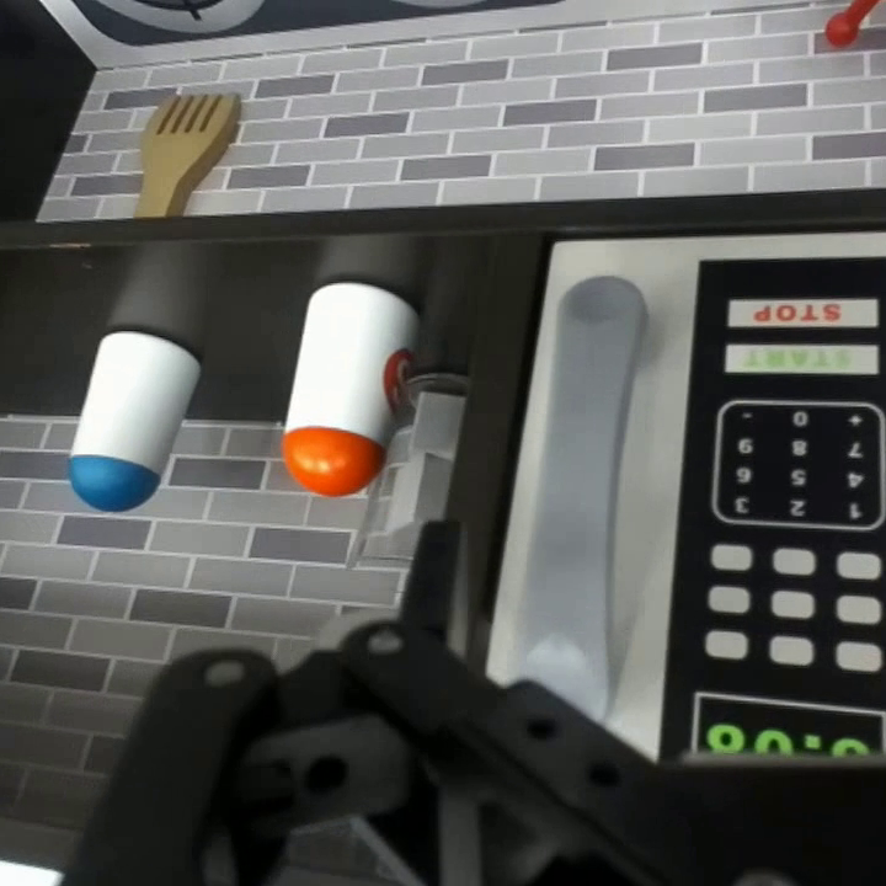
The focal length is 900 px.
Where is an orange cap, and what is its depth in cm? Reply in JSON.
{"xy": [330, 457], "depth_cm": 24.3}
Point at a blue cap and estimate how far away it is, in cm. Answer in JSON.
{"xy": [111, 481], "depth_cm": 29.2}
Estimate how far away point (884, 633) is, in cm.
17.5
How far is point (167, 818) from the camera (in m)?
0.085
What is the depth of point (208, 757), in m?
0.093
